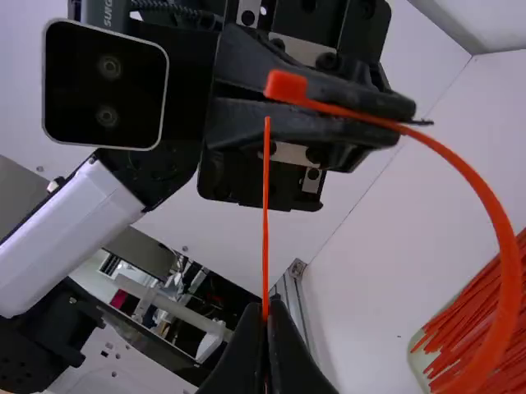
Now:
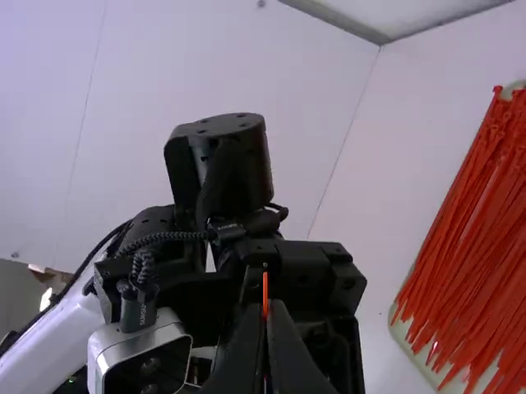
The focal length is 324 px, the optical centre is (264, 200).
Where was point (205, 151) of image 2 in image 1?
moved
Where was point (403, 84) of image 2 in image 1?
[491, 101]
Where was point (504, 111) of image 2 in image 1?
out of view
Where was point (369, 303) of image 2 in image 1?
[388, 321]
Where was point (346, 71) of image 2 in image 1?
[426, 74]
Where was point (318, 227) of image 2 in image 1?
[347, 229]
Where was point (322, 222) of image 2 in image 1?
[353, 225]
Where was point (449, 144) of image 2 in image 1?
out of view
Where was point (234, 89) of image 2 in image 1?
hidden
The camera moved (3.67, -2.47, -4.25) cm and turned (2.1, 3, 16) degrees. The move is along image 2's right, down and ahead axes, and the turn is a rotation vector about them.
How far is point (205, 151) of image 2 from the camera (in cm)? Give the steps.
Same point in image 1: it moved, so can't triangulate
Depth by eye: about 20.2 cm
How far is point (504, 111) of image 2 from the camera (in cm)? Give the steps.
Same point in image 1: out of view, so can't triangulate
Depth by eye: about 39.6 cm
